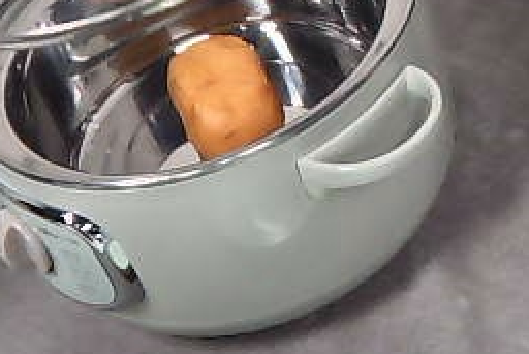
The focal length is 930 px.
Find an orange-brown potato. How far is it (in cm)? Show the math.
Position in the image: (222, 90)
Edges: (180, 115), (265, 72)
Size in the image = √((265 - 180)² + (115 - 72)²) = 95 px
Physical size ≈ 5.0 cm
Distance from the camera = focal length · physical size / size in the image = 930 · 5.0 / 95 = 48.9 cm
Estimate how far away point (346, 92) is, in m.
0.400
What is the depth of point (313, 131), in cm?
39.7
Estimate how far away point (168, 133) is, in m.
0.567
